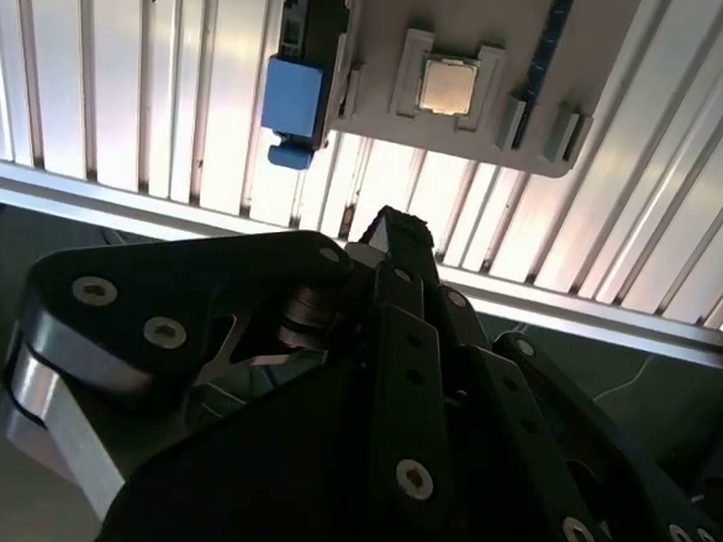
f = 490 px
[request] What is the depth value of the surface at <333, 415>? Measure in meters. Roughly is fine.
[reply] It's roughly 0.08 m from the lens.
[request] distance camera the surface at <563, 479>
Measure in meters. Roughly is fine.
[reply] It's about 0.08 m away.
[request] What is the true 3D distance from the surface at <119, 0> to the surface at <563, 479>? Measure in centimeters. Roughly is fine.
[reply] Around 37 cm.
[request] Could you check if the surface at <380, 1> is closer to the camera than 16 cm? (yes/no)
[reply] No.
